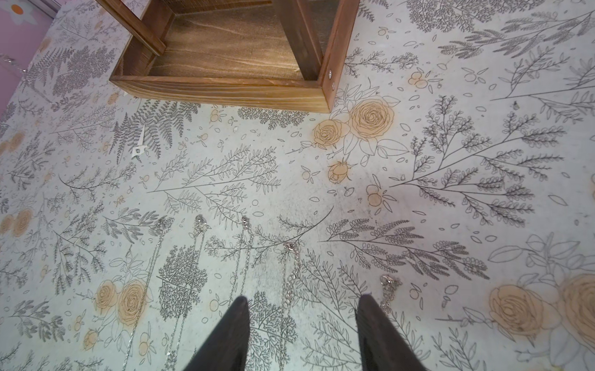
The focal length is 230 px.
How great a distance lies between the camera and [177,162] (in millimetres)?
261

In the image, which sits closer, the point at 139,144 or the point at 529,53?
the point at 529,53

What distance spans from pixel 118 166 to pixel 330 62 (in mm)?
279

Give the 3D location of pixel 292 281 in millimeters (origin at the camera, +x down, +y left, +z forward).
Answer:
(71, 4, 184)

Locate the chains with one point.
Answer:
(289, 273)

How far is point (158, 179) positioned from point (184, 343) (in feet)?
0.516

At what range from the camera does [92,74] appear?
378 mm

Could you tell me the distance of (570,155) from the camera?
0.147m

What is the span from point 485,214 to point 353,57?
0.556 feet

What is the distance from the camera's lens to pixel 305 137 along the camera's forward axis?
0.710 feet

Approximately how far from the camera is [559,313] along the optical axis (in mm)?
129

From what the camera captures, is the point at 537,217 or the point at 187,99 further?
the point at 187,99

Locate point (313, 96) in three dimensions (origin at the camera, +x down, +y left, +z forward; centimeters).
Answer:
(-7.2, -1.4, 19.8)

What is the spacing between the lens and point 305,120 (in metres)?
0.222

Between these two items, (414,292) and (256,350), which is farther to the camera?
(256,350)

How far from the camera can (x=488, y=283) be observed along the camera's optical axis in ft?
0.470

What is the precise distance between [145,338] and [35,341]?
0.147m

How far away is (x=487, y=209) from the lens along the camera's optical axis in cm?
15.4
